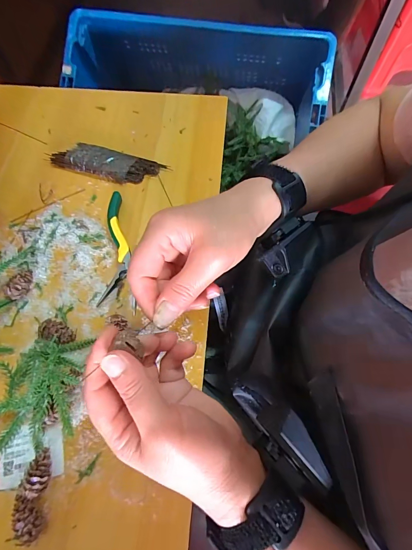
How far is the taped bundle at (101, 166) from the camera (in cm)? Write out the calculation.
Endpoints: (50, 157), (168, 168)
Actual span ≈ 16.1 cm
Span in the image = √((168 − 50)² + (168 − 157)²) = 119 px
Focal length ≈ 310 px
Depth = focal length × actual span / span in the image = 310 × 16.1 / 119 = 41.9 cm
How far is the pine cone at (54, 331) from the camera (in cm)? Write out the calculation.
Endpoints: (38, 327), (76, 336)
Actual span ≈ 4.0 cm
Span in the image = √((76 − 38)² + (336 − 327)²) = 39 px
Depth = focal length × actual span / span in the image = 310 × 4.0 / 39 = 31.8 cm
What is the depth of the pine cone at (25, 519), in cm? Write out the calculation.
Endpoints: (26, 497), (23, 546)
Actual span ≈ 4.1 cm
Span in the image = √((26 − 23)² + (546 − 497)²) = 49 px
Depth = focal length × actual span / span in the image = 310 × 4.1 / 49 = 25.9 cm
